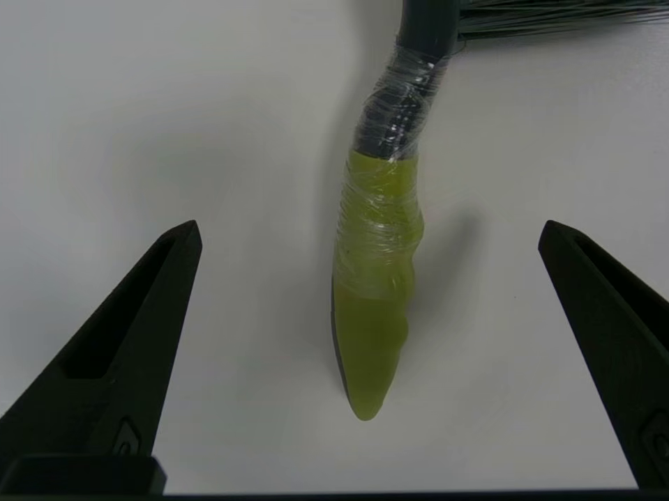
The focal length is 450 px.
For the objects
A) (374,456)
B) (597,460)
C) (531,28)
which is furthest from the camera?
(374,456)

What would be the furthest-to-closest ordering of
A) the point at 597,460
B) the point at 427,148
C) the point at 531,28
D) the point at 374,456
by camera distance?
the point at 374,456 > the point at 597,460 > the point at 427,148 > the point at 531,28

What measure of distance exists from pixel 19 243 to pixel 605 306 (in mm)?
266

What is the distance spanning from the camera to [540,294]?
17.0cm

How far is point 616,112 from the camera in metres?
0.14

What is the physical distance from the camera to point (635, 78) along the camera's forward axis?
136mm

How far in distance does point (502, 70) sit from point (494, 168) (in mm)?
32

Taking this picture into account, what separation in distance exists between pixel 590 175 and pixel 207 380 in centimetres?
20.1

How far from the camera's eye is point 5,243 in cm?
24.1

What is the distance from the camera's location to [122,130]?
0.19 m

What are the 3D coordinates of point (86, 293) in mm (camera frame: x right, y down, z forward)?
(-131, 23, 238)

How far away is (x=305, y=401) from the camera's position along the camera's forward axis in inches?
8.85

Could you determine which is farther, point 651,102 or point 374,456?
point 374,456

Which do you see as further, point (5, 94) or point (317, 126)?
point (5, 94)

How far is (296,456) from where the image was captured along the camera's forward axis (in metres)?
0.24

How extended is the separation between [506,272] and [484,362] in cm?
4.3

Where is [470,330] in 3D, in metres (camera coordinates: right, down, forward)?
(0.056, 0.033, 0.184)

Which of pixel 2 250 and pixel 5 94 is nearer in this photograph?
pixel 5 94

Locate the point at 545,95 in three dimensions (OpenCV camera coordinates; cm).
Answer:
(6.9, -5.0, 14.5)

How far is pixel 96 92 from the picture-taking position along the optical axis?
19.0 cm

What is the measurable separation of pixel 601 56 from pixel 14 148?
0.25 meters

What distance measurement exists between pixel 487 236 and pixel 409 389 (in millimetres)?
81

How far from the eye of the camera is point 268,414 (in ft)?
0.77
